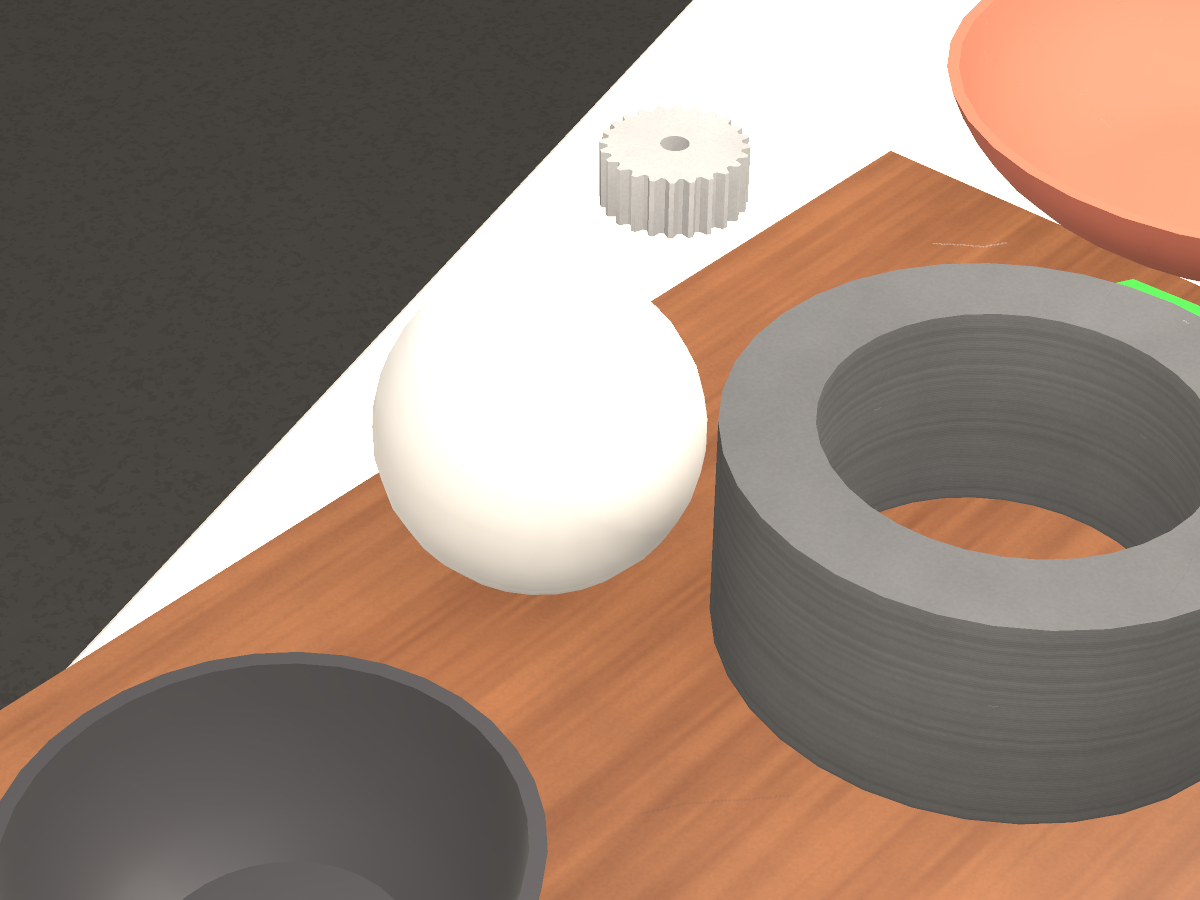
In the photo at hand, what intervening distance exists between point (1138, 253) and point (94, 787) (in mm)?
272

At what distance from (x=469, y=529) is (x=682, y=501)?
0.142ft

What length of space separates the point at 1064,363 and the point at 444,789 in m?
0.16

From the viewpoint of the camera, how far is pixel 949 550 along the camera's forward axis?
413 millimetres

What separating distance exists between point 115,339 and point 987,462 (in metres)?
1.67

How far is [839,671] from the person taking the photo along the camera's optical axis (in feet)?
1.38

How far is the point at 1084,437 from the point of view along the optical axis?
0.48 meters

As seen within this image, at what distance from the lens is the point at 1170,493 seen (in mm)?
467

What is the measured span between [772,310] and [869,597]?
16.2cm

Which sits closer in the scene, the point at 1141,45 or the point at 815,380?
the point at 815,380

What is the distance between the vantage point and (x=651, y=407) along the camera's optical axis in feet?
1.44

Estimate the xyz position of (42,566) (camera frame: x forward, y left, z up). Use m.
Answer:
(1.840, 0.441, -0.092)

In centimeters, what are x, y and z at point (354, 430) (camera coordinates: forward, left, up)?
(51.9, 5.5, 0.4)

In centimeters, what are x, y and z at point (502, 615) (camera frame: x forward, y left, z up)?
(47.0, 2.0, -3.3)

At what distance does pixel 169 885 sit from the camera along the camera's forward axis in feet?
1.33

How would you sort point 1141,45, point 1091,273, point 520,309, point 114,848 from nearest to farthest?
1. point 114,848
2. point 520,309
3. point 1091,273
4. point 1141,45

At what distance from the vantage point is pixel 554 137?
2364 millimetres

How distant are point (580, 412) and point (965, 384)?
9.3cm

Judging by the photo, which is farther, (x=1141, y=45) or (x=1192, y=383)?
(x=1141, y=45)

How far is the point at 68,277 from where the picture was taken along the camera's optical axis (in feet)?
7.09

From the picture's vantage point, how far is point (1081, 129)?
2.009ft

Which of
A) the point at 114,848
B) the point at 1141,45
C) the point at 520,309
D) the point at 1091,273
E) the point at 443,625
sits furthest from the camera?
the point at 1141,45
